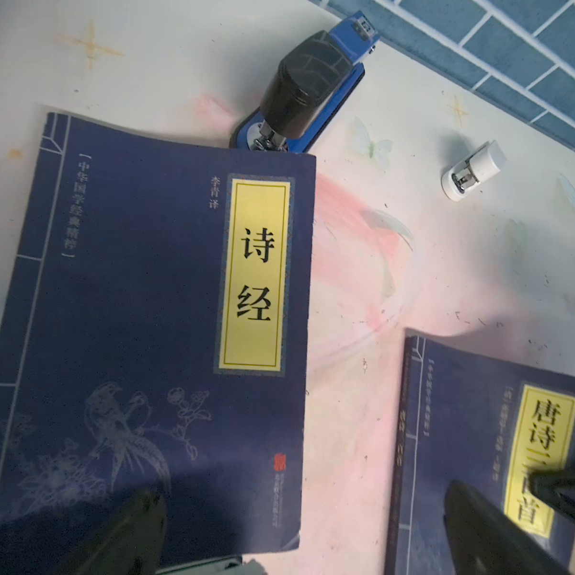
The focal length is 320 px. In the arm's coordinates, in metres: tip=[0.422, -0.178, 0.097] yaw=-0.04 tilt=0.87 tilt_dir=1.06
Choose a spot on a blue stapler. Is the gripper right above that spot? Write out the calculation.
Blue stapler: pixel (321, 70)
Going straight down, the gripper lands at: (238, 459)
Gap right in the picture ≈ 0.020 m
Gap up in the picture ≈ 0.179 m
Picture right, in the arm's axes = (cos(yaw), sin(yaw)) = (cos(-0.04), sin(-0.04)) = (0.999, -0.040)
Picture up, in the arm's axes = (-sin(yaw), cos(yaw)) = (0.040, 0.999)
Move = gap right × picture right + gap up × picture up = 0.020 × (0.999, -0.040) + 0.179 × (0.040, 0.999) = (0.027, 0.178) m
New position = tip + move = (0.422, -0.178) + (0.027, 0.178) = (0.449, 0.000) m
Length of the move = √(0.027² + 0.178²) = 0.180 m
Lined up (within 0.02 m)? 0.180 ≥ 0.02, so no
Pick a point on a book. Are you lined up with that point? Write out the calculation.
Book: pixel (146, 388)
Going straight down, the gripper lands at: (238, 459)
Gap right in the picture ≈ -0.042 m
Gap up in the picture ≈ 0.029 m
Picture right, in the arm's axes = (cos(yaw), sin(yaw)) = (cos(-0.04), sin(-0.04)) = (0.999, -0.040)
Picture up, in the arm's axes = (-sin(yaw), cos(yaw)) = (0.040, 0.999)
Move = gap right × picture right + gap up × picture up = -0.042 × (0.999, -0.040) + 0.029 × (0.040, 0.999) = (-0.041, 0.031) m
New position = tip + move = (0.422, -0.178) + (-0.041, 0.031) = (0.381, -0.147) m
Length of the move = √((-0.041)² + 0.031²) = 0.051 m
Lined up (within 0.02 m)? 0.051 ≥ 0.02, so no
